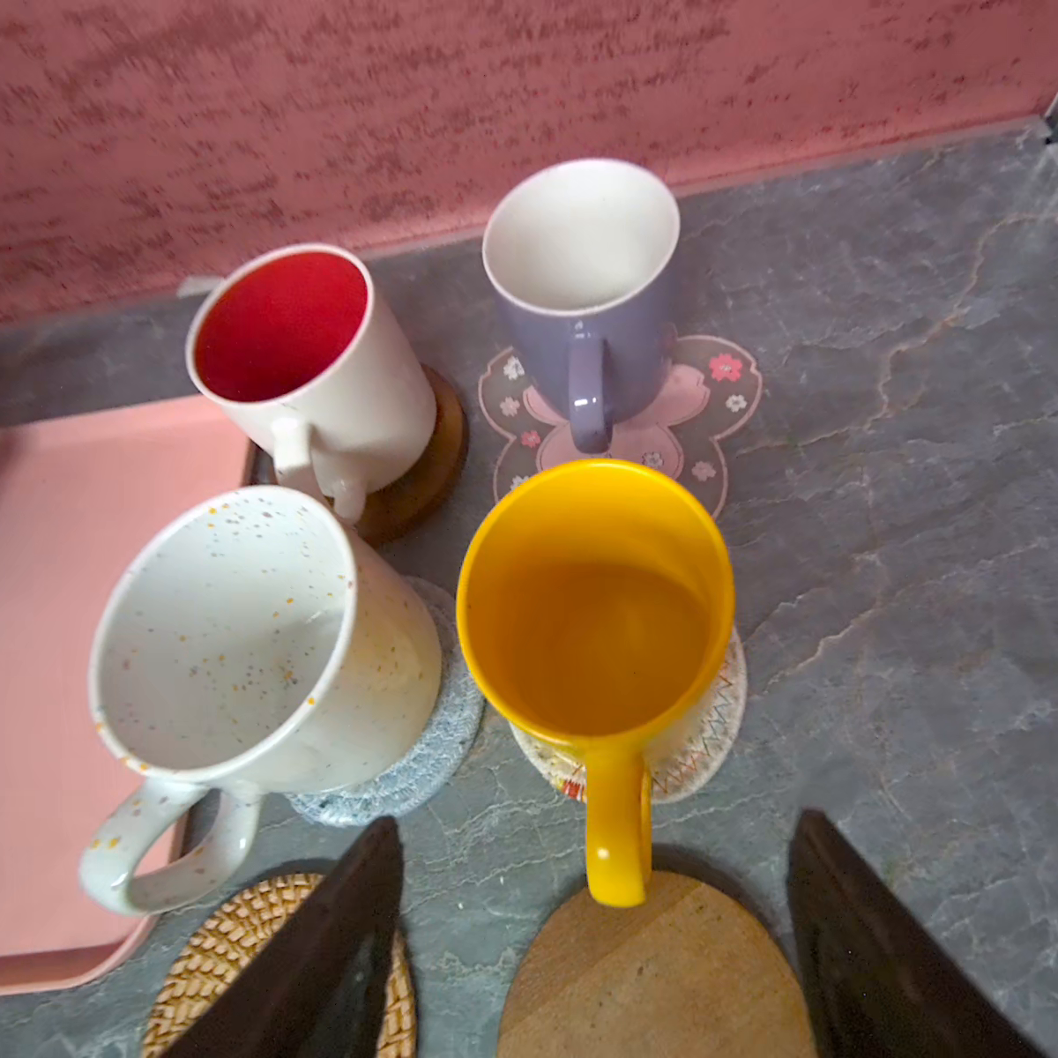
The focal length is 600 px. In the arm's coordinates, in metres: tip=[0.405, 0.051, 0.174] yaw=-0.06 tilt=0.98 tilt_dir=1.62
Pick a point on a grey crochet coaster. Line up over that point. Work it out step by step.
Grey crochet coaster: pixel (411, 778)
Where the gripper would land: (624, 858)
Offset right in the picture: about -0.097 m
Offset up in the picture: about 0.029 m
Picture right, in the arm's axes = (cos(yaw), sin(yaw)) = (cos(-0.06), sin(-0.06)) = (0.998, -0.060)
Picture up, in the arm's axes = (-sin(yaw), cos(yaw)) = (0.060, 0.998)
Move = offset right * picture right + offset up * picture up = -0.097 * (0.998, -0.060) + 0.029 * (0.060, 0.998) = (-0.095, 0.035) m
New position = tip + move = (0.405, 0.051) + (-0.095, 0.035) = (0.310, 0.086) m
Length of the move = sqrt((-0.095)^2 + 0.035^2) = 0.101 m
Lined up before the move (within 0.02 m)? 0.101 >= 0.02, so no
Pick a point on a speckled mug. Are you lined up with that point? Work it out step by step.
Speckled mug: pixel (246, 642)
Where the gripper would land: (624, 858)
Offset right in the picture: about -0.161 m
Offset up in the picture: about 0.076 m
Picture right, in the arm's axes = (cos(yaw), sin(yaw)) = (cos(-0.06), sin(-0.06)) = (0.998, -0.060)
Picture up, in the arm's axes = (-sin(yaw), cos(yaw)) = (0.060, 0.998)
Move = offset right * picture right + offset up * picture up = -0.161 * (0.998, -0.060) + 0.076 * (0.060, 0.998) = (-0.156, 0.086) m
New position = tip + move = (0.405, 0.051) + (-0.156, 0.086) = (0.249, 0.137) m
Length of the move = sqrt((-0.156)^2 + 0.086^2) = 0.178 m
Lined up (within 0.02 m)? 0.178 >= 0.02, so no
